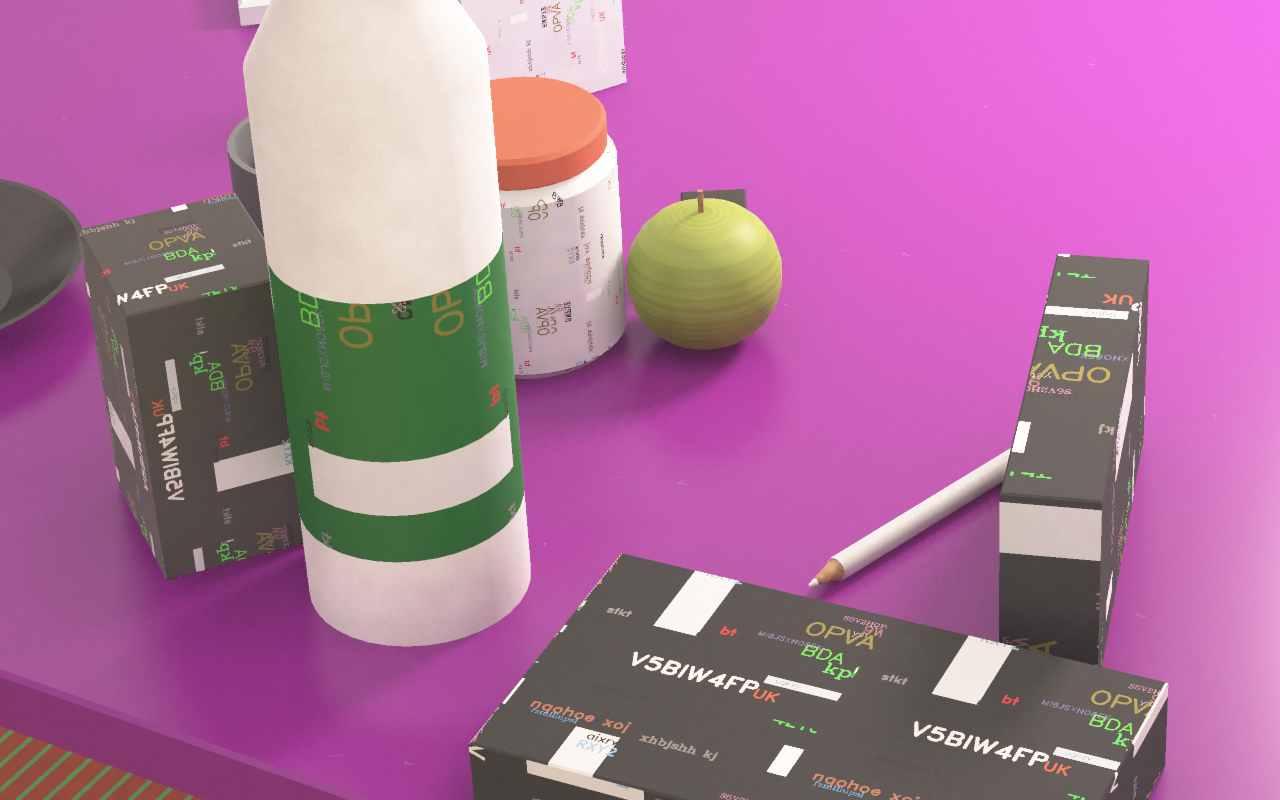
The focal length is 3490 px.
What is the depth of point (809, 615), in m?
1.283
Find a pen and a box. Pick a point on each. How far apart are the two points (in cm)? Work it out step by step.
Pen: at (913, 521), depth ~ 138.3 cm
Box: at (193, 382), depth ~ 134.9 cm
Difference in the image plane ~ 28.6 cm
Depth difference = 138.3 - 134.9 = 3.4 cm
Straight-line distance = sqrt(difference in the image plane**2 + depth difference**2) = sqrt(28.6**2 + 3.4**2) = 28.8 cm
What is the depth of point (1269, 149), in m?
1.637
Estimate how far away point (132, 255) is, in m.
1.360
